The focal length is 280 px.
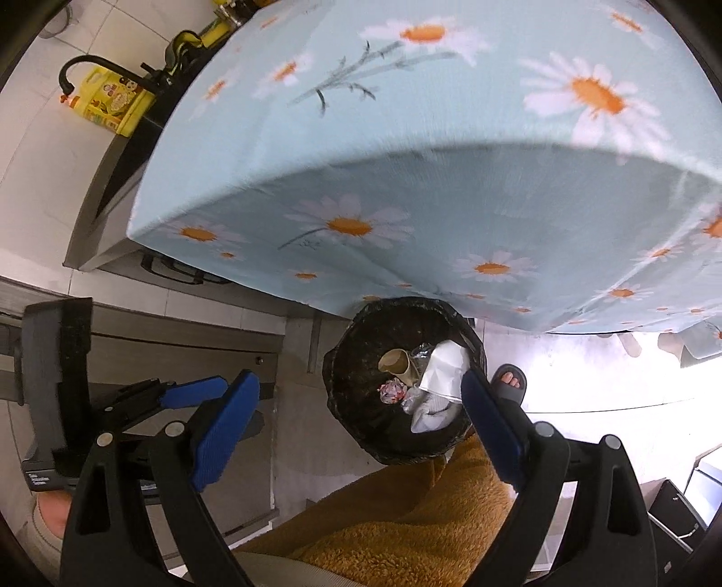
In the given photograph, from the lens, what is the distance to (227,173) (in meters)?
0.10

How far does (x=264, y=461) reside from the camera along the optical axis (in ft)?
3.34

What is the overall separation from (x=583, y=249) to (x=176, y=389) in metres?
0.28

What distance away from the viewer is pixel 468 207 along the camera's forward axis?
9.8 cm

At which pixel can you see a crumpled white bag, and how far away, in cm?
(444, 366), 39.4 cm

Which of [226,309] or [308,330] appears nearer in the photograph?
[226,309]

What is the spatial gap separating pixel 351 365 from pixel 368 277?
0.23 m

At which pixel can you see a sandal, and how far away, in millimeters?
(510, 383), 735 millimeters

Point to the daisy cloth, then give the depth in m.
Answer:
(406, 181), 0.088 m

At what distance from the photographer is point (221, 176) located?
0.347 ft

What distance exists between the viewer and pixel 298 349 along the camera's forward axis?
1084 mm

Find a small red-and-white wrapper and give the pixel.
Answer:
(392, 391)

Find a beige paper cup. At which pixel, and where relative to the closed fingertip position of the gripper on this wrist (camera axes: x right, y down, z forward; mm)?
(396, 364), offset (69, 79, 354)

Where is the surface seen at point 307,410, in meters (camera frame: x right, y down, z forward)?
(-0.201, 0.440, 1.025)

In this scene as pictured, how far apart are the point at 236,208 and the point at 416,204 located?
3.34 inches

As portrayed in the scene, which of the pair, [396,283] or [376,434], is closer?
[396,283]

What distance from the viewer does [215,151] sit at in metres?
0.12

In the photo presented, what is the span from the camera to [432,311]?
0.39 m

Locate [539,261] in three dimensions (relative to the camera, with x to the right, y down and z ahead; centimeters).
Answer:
(10.5, -2.2, 13.5)

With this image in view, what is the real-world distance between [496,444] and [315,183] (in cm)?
11.3

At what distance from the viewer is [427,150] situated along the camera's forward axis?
0.07 meters

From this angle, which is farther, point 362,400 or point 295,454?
point 295,454
